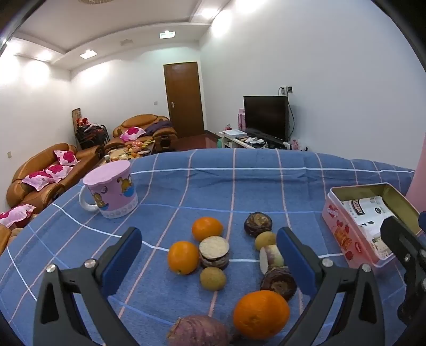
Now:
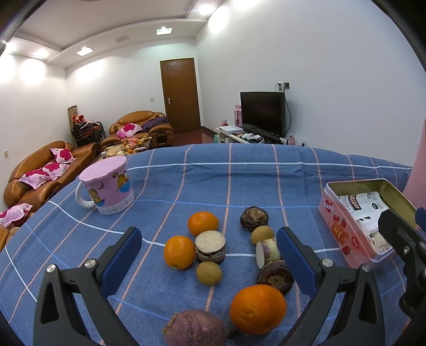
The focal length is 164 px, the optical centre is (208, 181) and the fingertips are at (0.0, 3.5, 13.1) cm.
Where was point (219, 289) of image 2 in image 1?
[223, 294]
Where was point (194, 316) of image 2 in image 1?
[198, 321]
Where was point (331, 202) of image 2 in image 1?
[335, 208]
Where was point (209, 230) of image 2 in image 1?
[213, 236]
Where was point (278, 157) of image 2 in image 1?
[282, 162]
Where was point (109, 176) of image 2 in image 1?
[113, 180]
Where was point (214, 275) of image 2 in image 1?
[218, 281]
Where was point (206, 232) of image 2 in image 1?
[210, 238]
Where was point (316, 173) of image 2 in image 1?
[320, 178]
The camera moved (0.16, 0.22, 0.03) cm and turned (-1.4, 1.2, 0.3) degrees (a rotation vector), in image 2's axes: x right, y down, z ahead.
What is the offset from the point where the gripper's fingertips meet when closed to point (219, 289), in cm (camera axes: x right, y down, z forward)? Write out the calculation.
Same point in image 1: (223, 294)
Lens distortion: too large to triangulate
Depth ≈ 14.0 cm
Right of the camera ≈ 1.2 cm
Down from the camera ≈ 11.0 cm
Offset = (right, down, depth) - fingertips = (1.2, 11.0, 14.0) - (0.0, 3.5, 13.1) = (1.2, 7.5, 0.9) cm
If I closed now, would that point be between the fingertips? no
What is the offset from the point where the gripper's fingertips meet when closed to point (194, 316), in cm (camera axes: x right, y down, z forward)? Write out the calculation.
Same point in image 1: (198, 321)
Lens distortion: too large to triangulate
Depth ≈ 8.7 cm
Right of the camera ≈ -1.0 cm
Down from the camera ≈ 9.6 cm
Offset = (right, down, depth) - fingertips = (-1.0, 9.6, 8.7) - (0.0, 3.5, 13.1) = (-1.0, 6.1, -4.4) cm
If I closed now, would that point be between the fingertips? no
